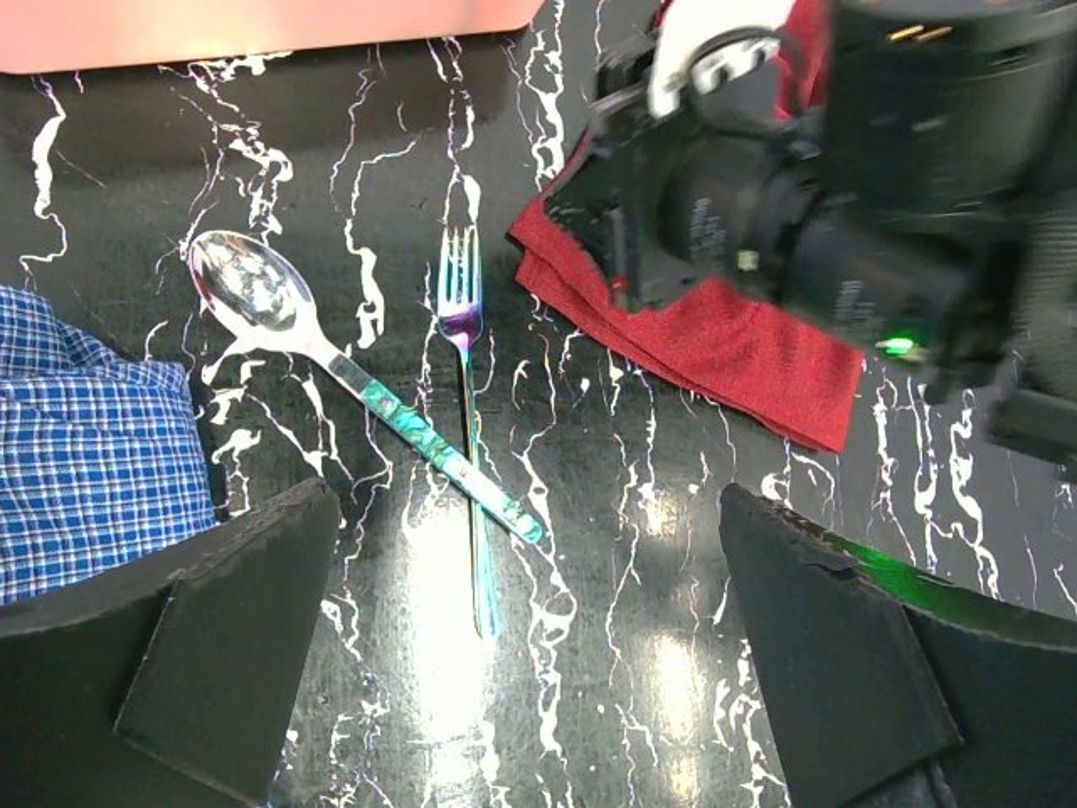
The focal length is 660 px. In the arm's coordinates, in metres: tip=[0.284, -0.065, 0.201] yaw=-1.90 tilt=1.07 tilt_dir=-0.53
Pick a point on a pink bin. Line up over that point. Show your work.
Pink bin: pixel (46, 34)
Spot straight below the gripper: (398, 509)
Error right in the picture: about -0.160 m
Error up in the picture: about 0.189 m
Picture right, in the arm's axes = (cos(yaw), sin(yaw)) = (cos(-1.90), sin(-1.90)) = (-0.323, -0.946)
Picture up, in the arm's axes = (-sin(yaw), cos(yaw)) = (0.946, -0.323)
Move = error right * picture right + error up * picture up = -0.160 * (-0.323, -0.946) + 0.189 * (0.946, -0.323) = (0.230, 0.090) m
Goal = tip + move = (0.284, -0.065) + (0.230, 0.090) = (0.514, 0.025) m
Length of the move = sqrt(0.230^2 + 0.090^2) = 0.247 m
Lined up already (within 0.02 m)? 0.247 >= 0.02, so no
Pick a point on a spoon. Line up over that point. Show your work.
Spoon: pixel (248, 285)
Spot straight below the gripper: (398, 509)
Error right in the picture: about -0.076 m
Error up in the picture: about 0.096 m
Picture right, in the arm's axes = (cos(yaw), sin(yaw)) = (cos(-1.90), sin(-1.90)) = (-0.323, -0.946)
Picture up, in the arm's axes = (-sin(yaw), cos(yaw)) = (0.946, -0.323)
Move = error right * picture right + error up * picture up = -0.076 * (-0.323, -0.946) + 0.096 * (0.946, -0.323) = (0.115, 0.041) m
Goal = tip + move = (0.284, -0.065) + (0.115, 0.041) = (0.399, -0.024) m
Length of the move = sqrt(0.115^2 + 0.041^2) = 0.122 m
Lined up already (within 0.02 m)? 0.122 >= 0.02, so no
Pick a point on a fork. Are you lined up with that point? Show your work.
Fork: pixel (461, 260)
Spot straight below the gripper: (398, 509)
Error right in the picture: about 0.026 m
Error up in the picture: about 0.132 m
Picture right, in the arm's axes = (cos(yaw), sin(yaw)) = (cos(-1.90), sin(-1.90)) = (-0.323, -0.946)
Picture up, in the arm's axes = (-sin(yaw), cos(yaw)) = (0.946, -0.323)
Move = error right * picture right + error up * picture up = 0.026 * (-0.323, -0.946) + 0.132 * (0.946, -0.323) = (0.116, -0.067) m
Goal = tip + move = (0.284, -0.065) + (0.116, -0.067) = (0.400, -0.132) m
Length of the move = sqrt(0.116^2 + (-0.067)^2) = 0.134 m
Lined up (within 0.02 m)? 0.134 >= 0.02, so no
